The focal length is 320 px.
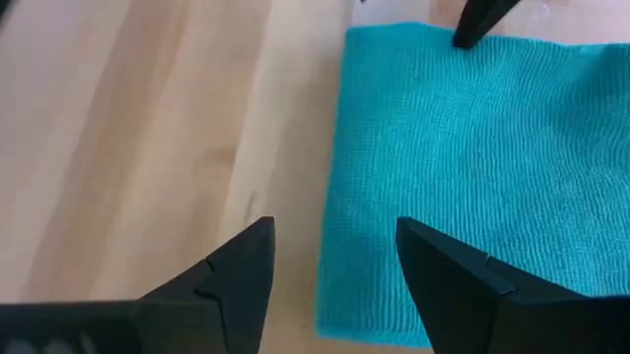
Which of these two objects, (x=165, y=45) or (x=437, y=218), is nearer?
(x=437, y=218)

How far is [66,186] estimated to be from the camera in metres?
0.14

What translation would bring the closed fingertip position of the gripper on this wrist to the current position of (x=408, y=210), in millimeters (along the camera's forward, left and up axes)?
(20, -28, 4)

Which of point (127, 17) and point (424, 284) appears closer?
point (424, 284)

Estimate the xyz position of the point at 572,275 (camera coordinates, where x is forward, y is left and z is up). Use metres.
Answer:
(0.123, -0.100, -0.039)

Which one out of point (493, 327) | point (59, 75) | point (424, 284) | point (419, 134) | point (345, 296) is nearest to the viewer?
point (493, 327)

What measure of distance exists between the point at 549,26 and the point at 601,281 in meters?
0.14

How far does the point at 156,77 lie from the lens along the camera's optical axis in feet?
0.53

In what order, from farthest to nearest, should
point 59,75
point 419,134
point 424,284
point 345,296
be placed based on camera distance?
point 59,75 > point 419,134 > point 345,296 > point 424,284

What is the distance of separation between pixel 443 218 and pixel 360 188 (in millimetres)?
36

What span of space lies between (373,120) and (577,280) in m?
0.10

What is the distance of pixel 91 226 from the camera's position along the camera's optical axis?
0.451ft

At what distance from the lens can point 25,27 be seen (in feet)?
0.56

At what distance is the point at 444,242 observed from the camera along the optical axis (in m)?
0.09

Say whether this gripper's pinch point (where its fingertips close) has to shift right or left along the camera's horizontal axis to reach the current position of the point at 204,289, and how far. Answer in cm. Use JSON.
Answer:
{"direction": "left", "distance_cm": 3.1}

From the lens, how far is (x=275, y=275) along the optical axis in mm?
134

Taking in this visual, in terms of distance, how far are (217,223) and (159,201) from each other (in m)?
0.03

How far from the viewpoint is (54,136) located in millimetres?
150

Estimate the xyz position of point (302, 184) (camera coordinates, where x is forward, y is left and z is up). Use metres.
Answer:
(0.147, 0.005, -0.004)

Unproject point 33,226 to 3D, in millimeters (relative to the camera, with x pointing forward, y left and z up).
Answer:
(136, 120, -22)

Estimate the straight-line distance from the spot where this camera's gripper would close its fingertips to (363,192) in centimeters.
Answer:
2.6

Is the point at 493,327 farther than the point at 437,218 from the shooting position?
No

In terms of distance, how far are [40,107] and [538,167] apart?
0.23 m

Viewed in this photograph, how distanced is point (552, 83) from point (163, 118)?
18.8 centimetres

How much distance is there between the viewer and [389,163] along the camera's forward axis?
0.14 meters

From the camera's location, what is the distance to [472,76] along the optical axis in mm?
151

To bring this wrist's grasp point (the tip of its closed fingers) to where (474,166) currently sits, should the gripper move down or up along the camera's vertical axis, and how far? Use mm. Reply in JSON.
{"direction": "up", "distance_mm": 22}
